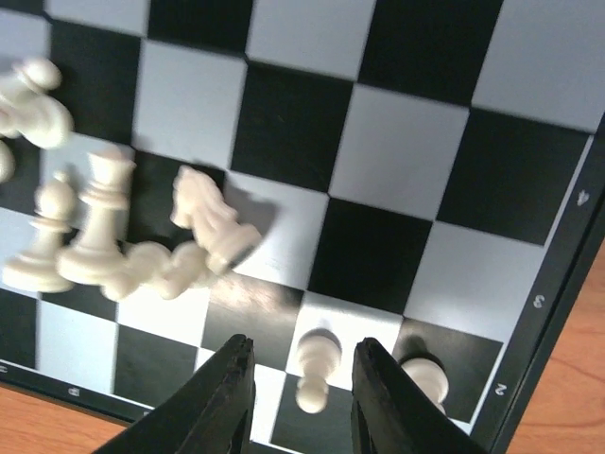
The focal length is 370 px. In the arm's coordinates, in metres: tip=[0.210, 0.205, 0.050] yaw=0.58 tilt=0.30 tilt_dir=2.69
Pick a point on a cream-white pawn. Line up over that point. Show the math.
Cream-white pawn: pixel (318, 354)
Spot straight below the gripper: (320, 309)
Error right in the image ~ 0.000 m
Error up in the image ~ -0.012 m
Image right, in the arm's axes = (cos(yaw), sin(yaw)) = (cos(0.58), sin(0.58)) = (0.836, 0.548)
Image up, in the arm's axes = (-sin(yaw), cos(yaw)) = (-0.548, 0.836)
Move = error right * image right + error up * image up = 0.000 * (0.836, 0.548) + (-0.012) * (-0.548, 0.836) = (0.007, -0.010) m
Target = tip + move = (0.210, 0.205) + (0.007, -0.010) = (0.217, 0.195) m
Length of the move = sqrt(0.007**2 + (-0.010)**2) = 0.012 m
Lined up to begin with (within 0.02 m)? 0.012 < 0.02, so yes
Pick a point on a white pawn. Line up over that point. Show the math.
White pawn: pixel (30, 271)
Spot straight below the gripper: (320, 309)
Error right in the image ~ -0.086 m
Error up in the image ~ 0.015 m
Image right, in the arm's axes = (cos(yaw), sin(yaw)) = (cos(0.58), sin(0.58)) = (0.836, 0.548)
Image up, in the arm's axes = (-sin(yaw), cos(yaw)) = (-0.548, 0.836)
Move = error right * image right + error up * image up = -0.086 * (0.836, 0.548) + 0.015 * (-0.548, 0.836) = (-0.080, -0.035) m
Target = tip + move = (0.210, 0.205) + (-0.080, -0.035) = (0.130, 0.170) m
Length of the move = sqrt((-0.080)**2 + (-0.035)**2) = 0.087 m
Lined up to begin with (within 0.02 m)? 0.087 >= 0.02, so no
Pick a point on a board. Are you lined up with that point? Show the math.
Board: pixel (408, 147)
Spot straight below the gripper: (320, 309)
Error right in the image ~ 0.026 m
Error up in the image ~ 0.051 m
Image right, in the arm's axes = (cos(yaw), sin(yaw)) = (cos(0.58), sin(0.58)) = (0.836, 0.548)
Image up, in the arm's axes = (-sin(yaw), cos(yaw)) = (-0.548, 0.836)
Move = error right * image right + error up * image up = 0.026 * (0.836, 0.548) + 0.051 * (-0.548, 0.836) = (-0.006, 0.057) m
Target = tip + move = (0.210, 0.205) + (-0.006, 0.057) = (0.204, 0.262) m
Length of the move = sqrt((-0.006)**2 + 0.057**2) = 0.057 m
Lined up (within 0.02 m)? 0.057 >= 0.02, so no
